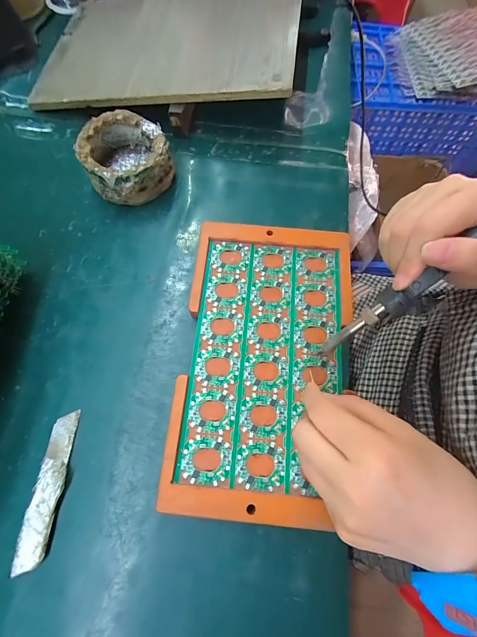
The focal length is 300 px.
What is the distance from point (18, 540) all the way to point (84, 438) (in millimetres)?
71

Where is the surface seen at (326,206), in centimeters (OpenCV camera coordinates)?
(9.2, -11.7, 31.2)

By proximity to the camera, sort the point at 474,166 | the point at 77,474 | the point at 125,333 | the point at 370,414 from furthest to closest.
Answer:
1. the point at 474,166
2. the point at 125,333
3. the point at 77,474
4. the point at 370,414

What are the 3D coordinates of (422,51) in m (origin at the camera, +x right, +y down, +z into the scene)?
(0.530, -0.766, 0.851)

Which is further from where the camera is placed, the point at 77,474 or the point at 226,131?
the point at 226,131

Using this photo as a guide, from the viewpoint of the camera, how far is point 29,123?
1.128 feet

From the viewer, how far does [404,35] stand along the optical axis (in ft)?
2.92

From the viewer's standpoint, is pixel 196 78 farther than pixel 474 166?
No

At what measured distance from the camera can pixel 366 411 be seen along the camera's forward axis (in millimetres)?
190

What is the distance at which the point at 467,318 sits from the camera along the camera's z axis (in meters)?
0.22

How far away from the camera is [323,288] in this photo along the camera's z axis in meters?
0.27

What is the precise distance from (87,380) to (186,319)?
0.311ft

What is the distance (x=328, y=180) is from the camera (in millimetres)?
322

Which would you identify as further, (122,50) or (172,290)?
(122,50)

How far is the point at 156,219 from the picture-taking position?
0.30 m

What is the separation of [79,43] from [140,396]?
16.85 inches

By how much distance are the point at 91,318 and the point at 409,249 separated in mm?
255

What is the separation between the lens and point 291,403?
23.3 centimetres

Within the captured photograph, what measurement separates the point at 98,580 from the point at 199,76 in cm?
44.6

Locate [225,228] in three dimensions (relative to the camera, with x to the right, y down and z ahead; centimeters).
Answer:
(-1.2, -8.5, 28.1)

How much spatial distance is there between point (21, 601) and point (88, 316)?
0.20 metres

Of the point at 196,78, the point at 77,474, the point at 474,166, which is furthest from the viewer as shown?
the point at 474,166

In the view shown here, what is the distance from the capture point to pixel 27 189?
0.31 metres
